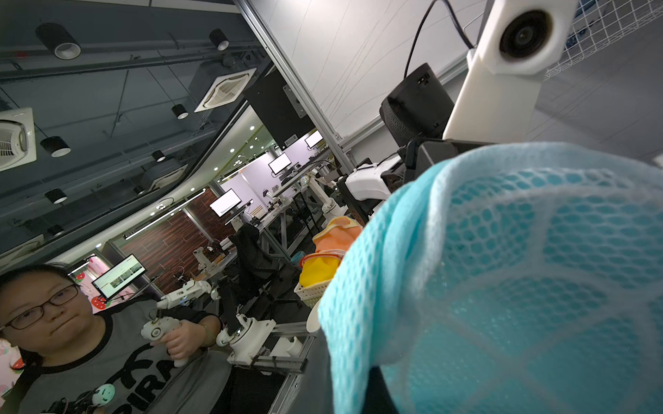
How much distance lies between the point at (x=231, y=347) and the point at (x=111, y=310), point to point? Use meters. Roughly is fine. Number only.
0.39
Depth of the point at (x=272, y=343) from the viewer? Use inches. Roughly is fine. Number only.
32
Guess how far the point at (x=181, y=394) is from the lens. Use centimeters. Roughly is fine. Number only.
75
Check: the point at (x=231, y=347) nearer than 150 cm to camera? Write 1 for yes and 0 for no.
1
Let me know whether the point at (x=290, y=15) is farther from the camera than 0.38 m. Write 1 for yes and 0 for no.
1
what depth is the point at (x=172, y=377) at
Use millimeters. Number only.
763
